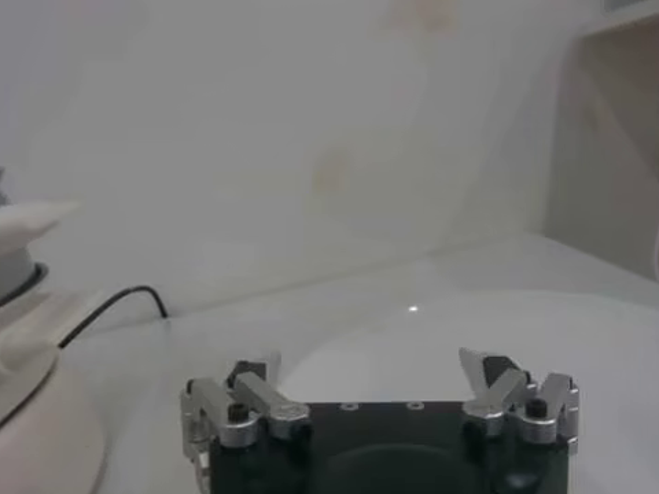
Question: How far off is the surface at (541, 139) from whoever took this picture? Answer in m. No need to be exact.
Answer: ~0.61m.

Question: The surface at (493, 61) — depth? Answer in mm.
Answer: ~576mm.

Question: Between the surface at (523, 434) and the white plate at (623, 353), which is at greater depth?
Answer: The white plate at (623, 353).

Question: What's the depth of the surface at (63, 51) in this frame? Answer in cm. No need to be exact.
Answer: ~53cm.

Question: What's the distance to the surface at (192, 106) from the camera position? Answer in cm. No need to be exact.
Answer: ~55cm.

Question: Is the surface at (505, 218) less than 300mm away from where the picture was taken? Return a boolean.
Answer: False

